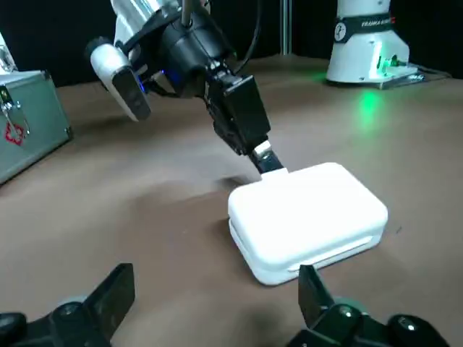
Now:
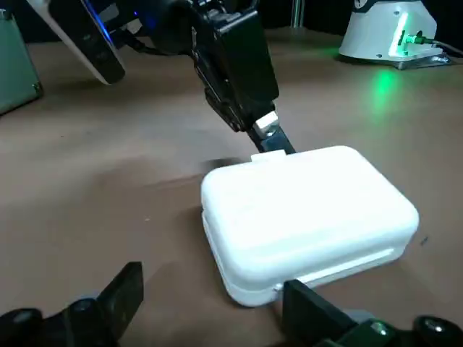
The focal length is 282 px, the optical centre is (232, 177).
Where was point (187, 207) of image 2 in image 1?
[217, 219]
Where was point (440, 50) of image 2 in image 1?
[415, 69]
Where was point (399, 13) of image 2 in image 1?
[374, 42]
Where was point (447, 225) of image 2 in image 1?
[417, 217]
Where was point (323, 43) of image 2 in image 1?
[312, 68]
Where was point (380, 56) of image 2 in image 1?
[362, 78]
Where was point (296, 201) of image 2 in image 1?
[298, 206]
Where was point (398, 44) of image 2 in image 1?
[377, 67]
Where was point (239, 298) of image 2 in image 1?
[263, 279]
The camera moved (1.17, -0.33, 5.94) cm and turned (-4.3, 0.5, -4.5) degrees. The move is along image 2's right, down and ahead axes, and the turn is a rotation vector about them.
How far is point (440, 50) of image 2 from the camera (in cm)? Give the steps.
Match in image 1: (415, 69)
Lens distortion: small
Corrected for the turn = (415, 69) rotated by (4.3, -0.5, 4.5) degrees = (426, 60)
Parallax in x = 426 - 440 = -14 px
Pixels from centre = 426 - 232 = 194 px
Depth = (focal length * move right - pixels from centre * move ahead) / parallax = (282 * 1.17 - 194 * 5.94) / (-14) = (329.94 - 1152.36) / (-14) = -822.42 / (-14) = 58.7 cm
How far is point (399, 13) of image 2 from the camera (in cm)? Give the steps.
Match in image 1: (374, 42)
Lens distortion: small
Corrected for the turn = (374, 42) rotated by (4.3, -0.5, 4.5) degrees = (388, 28)
Parallax in y = 28 - 13 = 15 px
Pixels from centre = 28 - 177 = -149 px
Depth = (focal length * move down - pixels from centre * move ahead) / parallax = (282 * (-0.33) - (-149) * 5.94) / 15 = (-93.06 - (-885.06)) / 15 = 792 / 15 = 52.8 cm
